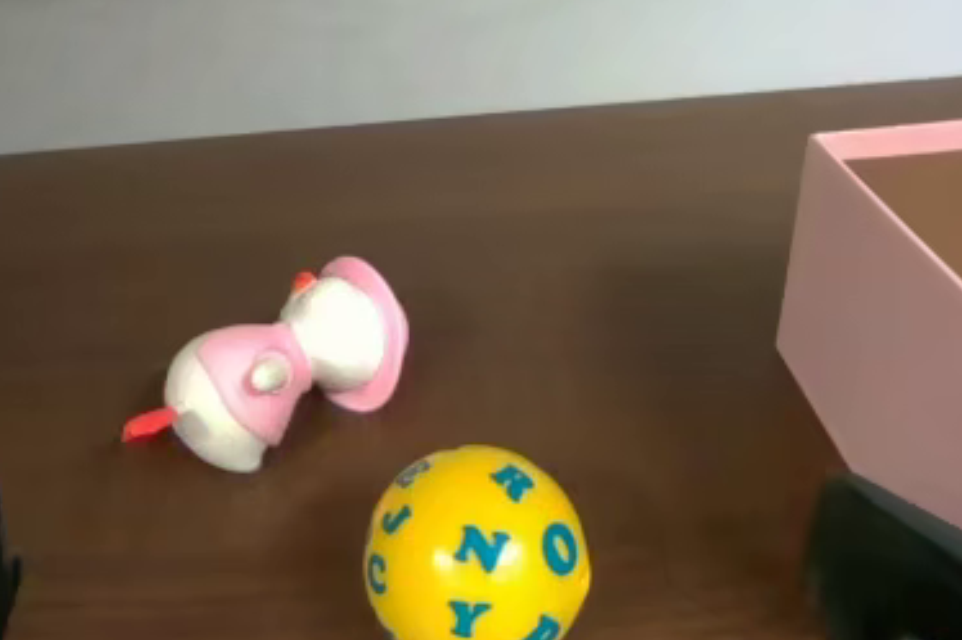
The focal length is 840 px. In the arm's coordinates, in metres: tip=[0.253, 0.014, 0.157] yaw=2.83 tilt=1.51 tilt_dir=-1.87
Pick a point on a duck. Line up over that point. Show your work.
Duck: pixel (289, 368)
Spot straight below the gripper: below the picture
Offset right in the picture ≈ -0.063 m
Offset up in the picture ≈ 0.190 m
Picture right, in the arm's axes = (cos(yaw), sin(yaw)) = (cos(2.83), sin(2.83)) = (-0.952, 0.307)
Picture up, in the arm's axes = (-sin(yaw), cos(yaw)) = (-0.307, -0.952)
Move = offset right × picture right + offset up × picture up = -0.063 × (-0.952, 0.307) + 0.190 × (-0.307, -0.952) = (0.002, -0.200) m
Goal = tip + move = (0.253, 0.014) + (0.002, -0.200) = (0.255, -0.186) m
Length of the move = √(0.002² + (-0.200)²) = 0.200 m
Lined up already (within 0.02 m)? 0.200 ≥ 0.02, so no
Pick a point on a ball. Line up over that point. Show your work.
Ball: pixel (479, 559)
Spot straight below the gripper: below the picture
Offset right in the picture ≈ 0.006 m
Offset up in the picture ≈ 0.088 m
Picture right, in the arm's axes = (cos(yaw), sin(yaw)) = (cos(2.83), sin(2.83)) = (-0.952, 0.307)
Picture up, in the arm's axes = (-sin(yaw), cos(yaw)) = (-0.307, -0.952)
Move = offset right × picture right + offset up × picture up = 0.006 × (-0.952, 0.307) + 0.088 × (-0.307, -0.952) = (-0.033, -0.082) m
Goal = tip + move = (0.253, 0.014) + (-0.033, -0.082) = (0.220, -0.068) m
Length of the move = √((-0.033)² + (-0.082)²) = 0.088 m
Lined up already (within 0.02 m)? 0.088 ≥ 0.02, so no
